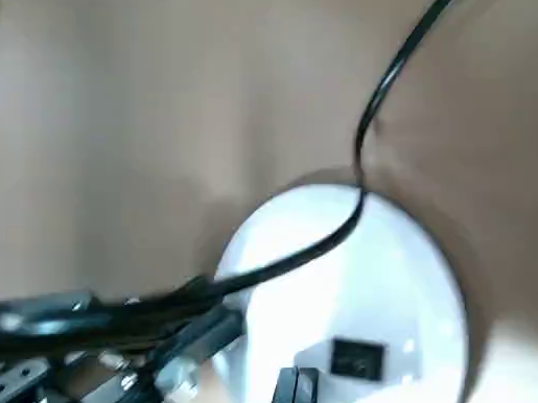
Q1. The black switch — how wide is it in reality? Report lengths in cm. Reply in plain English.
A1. 2.3 centimetres, roughly.

